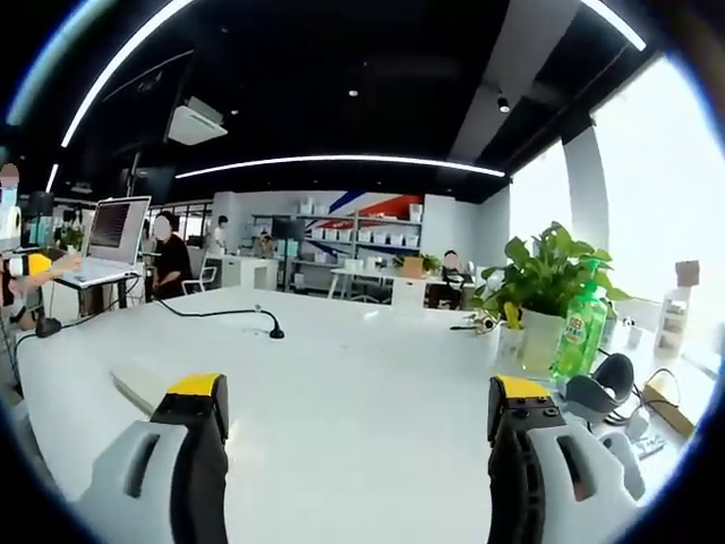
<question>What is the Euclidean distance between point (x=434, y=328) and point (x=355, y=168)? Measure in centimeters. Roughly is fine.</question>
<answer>about 464 centimeters</answer>
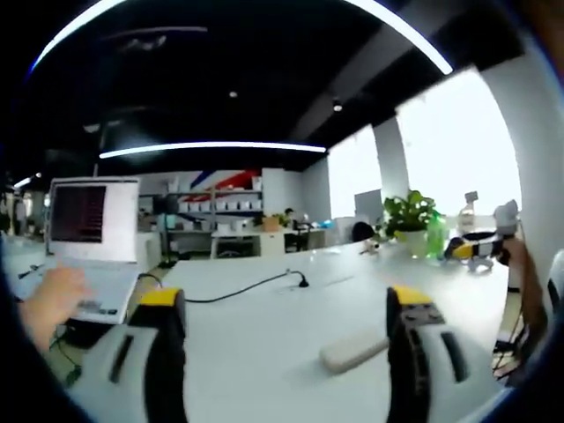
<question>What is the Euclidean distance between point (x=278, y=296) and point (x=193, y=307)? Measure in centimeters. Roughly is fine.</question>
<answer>about 26 centimeters</answer>
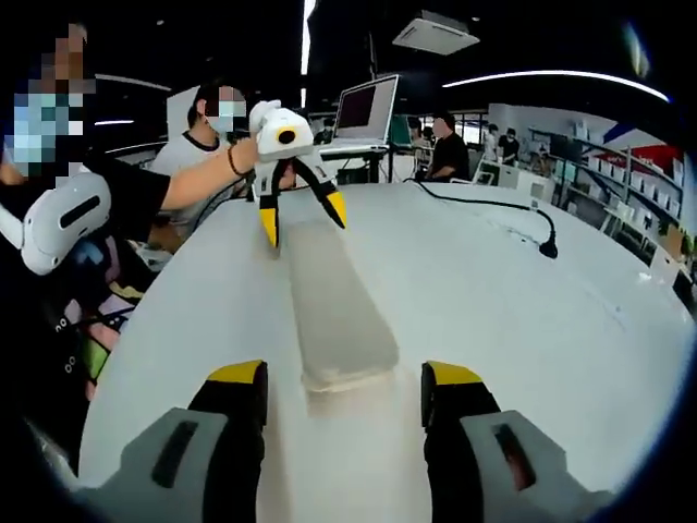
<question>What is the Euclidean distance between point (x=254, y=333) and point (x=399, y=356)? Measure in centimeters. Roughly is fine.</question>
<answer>about 11 centimeters</answer>
